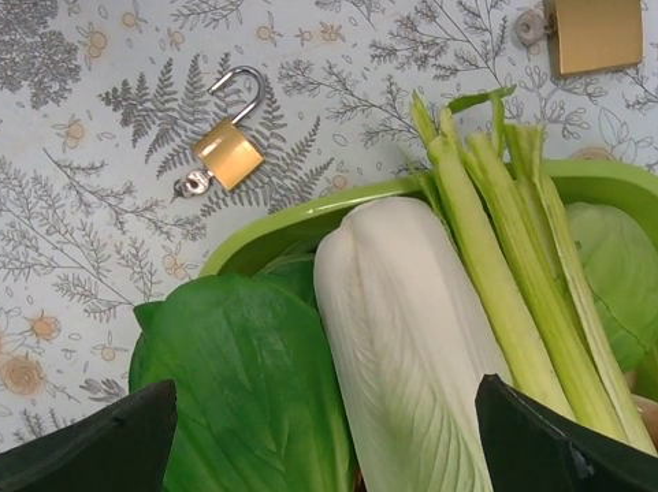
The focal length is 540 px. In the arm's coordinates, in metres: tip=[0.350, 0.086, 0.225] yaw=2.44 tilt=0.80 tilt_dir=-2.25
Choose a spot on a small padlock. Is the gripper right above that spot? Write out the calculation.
Small padlock: pixel (229, 156)
Where the gripper would land: (334, 350)
Offset right in the picture ≈ -0.069 m
Offset up in the picture ≈ 0.109 m
Picture right, in the arm's axes = (cos(yaw), sin(yaw)) = (cos(2.44), sin(2.44)) = (-0.764, 0.645)
Picture up, in the arm's axes = (-sin(yaw), cos(yaw)) = (-0.645, -0.764)
Move = offset right × picture right + offset up × picture up = -0.069 × (-0.764, 0.645) + 0.109 × (-0.645, -0.764) = (-0.018, -0.128) m
Goal = tip + move = (0.350, 0.086) + (-0.018, -0.128) = (0.332, -0.042) m
Length of the move = √((-0.018)² + (-0.128)²) = 0.129 m
Lined up (within 0.02 m)? 0.129 ≥ 0.02, so no
